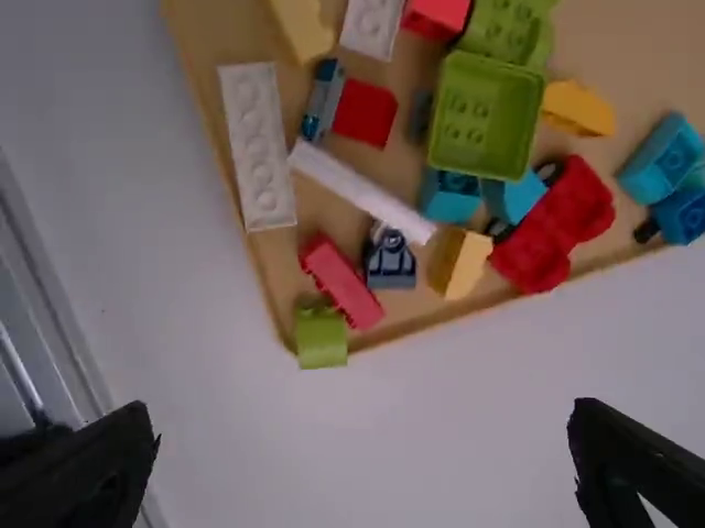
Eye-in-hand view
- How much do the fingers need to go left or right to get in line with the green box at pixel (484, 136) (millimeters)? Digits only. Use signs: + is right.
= +74
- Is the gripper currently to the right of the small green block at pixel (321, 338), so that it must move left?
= Yes.
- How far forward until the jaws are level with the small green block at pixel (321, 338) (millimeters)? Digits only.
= 161
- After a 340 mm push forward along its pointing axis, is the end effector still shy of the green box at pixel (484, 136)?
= No.
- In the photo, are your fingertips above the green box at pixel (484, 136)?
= No.
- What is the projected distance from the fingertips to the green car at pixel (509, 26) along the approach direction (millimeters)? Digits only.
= 221
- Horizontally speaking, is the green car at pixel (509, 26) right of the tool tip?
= Yes.
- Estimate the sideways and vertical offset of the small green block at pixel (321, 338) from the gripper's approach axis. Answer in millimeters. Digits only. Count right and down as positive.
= (-27, +91)
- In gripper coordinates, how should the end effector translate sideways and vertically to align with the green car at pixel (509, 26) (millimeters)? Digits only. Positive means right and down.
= (+87, -90)
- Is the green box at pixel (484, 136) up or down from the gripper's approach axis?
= up
